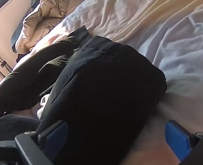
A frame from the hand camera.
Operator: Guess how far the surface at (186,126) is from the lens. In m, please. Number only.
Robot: 0.178
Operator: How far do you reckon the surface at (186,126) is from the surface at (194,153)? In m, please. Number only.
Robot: 0.115
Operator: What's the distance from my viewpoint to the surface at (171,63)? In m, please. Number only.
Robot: 0.250
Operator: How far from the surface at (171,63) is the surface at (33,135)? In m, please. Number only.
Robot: 0.205
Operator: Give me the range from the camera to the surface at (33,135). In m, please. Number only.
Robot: 0.097
